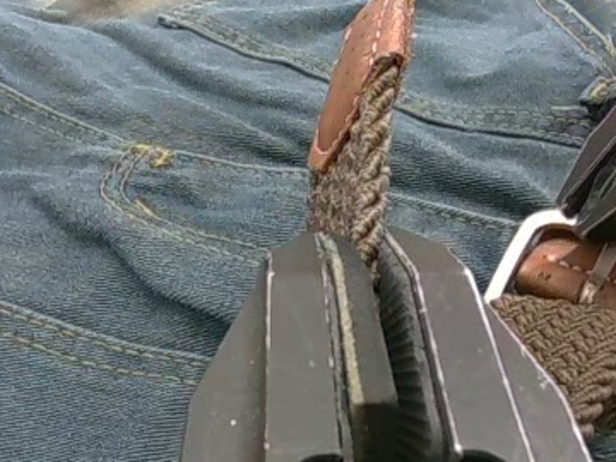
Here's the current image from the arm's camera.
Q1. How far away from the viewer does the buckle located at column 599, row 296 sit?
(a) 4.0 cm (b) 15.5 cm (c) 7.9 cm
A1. (b) 15.5 cm

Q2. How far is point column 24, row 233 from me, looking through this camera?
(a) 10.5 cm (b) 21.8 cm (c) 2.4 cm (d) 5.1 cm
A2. (b) 21.8 cm

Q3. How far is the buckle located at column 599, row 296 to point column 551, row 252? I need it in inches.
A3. 0.6 in.

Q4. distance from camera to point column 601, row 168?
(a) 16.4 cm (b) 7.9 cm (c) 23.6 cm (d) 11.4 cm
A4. (a) 16.4 cm

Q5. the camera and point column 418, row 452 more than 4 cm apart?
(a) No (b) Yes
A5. (b) Yes

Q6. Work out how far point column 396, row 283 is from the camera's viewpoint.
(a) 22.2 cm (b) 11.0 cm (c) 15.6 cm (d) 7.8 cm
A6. (d) 7.8 cm

